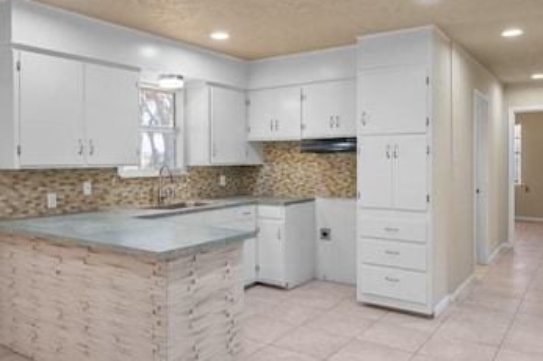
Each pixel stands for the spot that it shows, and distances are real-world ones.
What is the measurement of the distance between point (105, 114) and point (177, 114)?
4.31 feet

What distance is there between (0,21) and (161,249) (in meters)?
2.05

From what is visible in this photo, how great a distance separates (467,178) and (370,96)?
1.61 meters

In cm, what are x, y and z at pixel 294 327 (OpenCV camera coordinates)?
(17, 114, 383)

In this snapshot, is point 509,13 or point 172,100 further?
point 172,100

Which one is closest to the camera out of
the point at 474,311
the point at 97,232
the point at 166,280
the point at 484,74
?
the point at 166,280

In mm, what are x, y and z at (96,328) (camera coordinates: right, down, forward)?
(-1007, 844, 2755)

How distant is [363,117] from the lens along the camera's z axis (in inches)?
168

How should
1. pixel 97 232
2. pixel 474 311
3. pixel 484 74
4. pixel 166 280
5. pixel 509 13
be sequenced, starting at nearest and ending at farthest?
1. pixel 166 280
2. pixel 97 232
3. pixel 509 13
4. pixel 474 311
5. pixel 484 74

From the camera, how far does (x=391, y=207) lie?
4.17 metres

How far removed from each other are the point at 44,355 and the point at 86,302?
2.10 ft

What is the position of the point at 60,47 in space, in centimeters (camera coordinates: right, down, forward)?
(-153, -96, 332)

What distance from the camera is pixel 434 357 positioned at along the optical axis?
333cm

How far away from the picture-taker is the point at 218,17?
3600 mm

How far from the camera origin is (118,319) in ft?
8.65

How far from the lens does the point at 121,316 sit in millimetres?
2621

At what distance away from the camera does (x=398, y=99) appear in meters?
4.07

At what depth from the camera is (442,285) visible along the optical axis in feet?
14.0

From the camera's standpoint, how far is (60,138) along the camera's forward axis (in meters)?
3.41

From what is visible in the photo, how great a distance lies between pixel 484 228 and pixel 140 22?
4.77m

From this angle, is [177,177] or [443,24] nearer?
[443,24]

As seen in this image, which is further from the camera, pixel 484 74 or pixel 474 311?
pixel 484 74

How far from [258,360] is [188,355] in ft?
2.58
